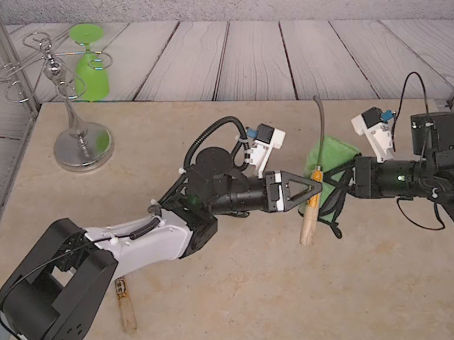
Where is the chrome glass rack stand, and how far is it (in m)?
(86, 148), 1.135 m
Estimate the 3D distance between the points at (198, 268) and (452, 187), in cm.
54.2
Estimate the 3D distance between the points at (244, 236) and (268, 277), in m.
0.105
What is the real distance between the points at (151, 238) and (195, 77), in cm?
69.1
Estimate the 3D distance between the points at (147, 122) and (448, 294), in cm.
80.8
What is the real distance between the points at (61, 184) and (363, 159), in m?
0.722
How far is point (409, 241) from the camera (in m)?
0.968
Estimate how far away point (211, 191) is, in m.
0.675
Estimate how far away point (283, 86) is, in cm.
123.2
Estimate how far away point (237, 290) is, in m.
0.901
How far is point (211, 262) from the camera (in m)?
0.939
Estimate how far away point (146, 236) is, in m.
0.581
